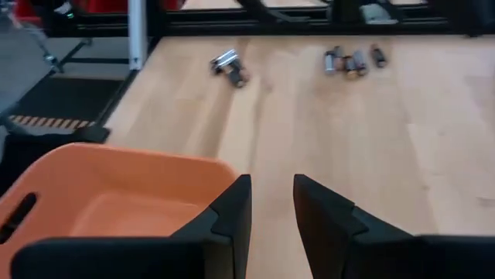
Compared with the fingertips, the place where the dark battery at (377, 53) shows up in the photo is higher.
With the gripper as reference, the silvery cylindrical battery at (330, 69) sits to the right.
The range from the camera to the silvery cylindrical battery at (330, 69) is 39 centimeters.
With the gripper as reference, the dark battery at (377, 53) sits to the right.
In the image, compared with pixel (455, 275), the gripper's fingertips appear higher.
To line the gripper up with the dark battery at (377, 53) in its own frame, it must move 4 centimeters up.
